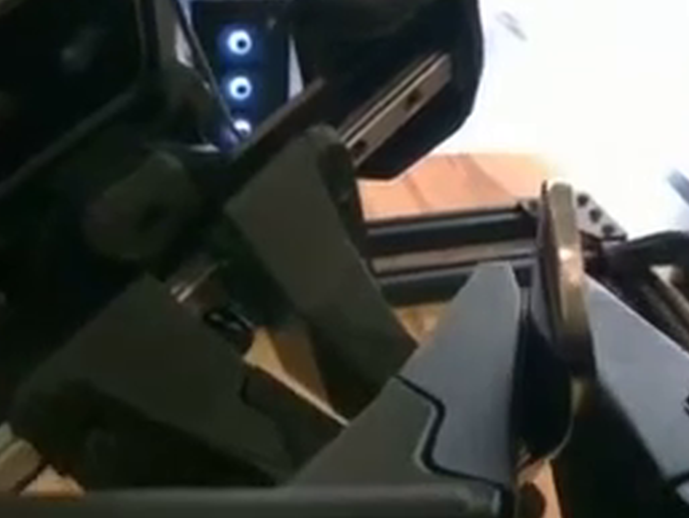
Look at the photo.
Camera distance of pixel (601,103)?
Looks like 2.71 m.
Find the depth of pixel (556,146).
Close to 2.48 m.
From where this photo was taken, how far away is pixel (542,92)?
Somewhere near 2.77 m.
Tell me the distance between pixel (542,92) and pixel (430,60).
Somewhere around 2.69 m.
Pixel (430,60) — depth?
I'd estimate 0.20 m.
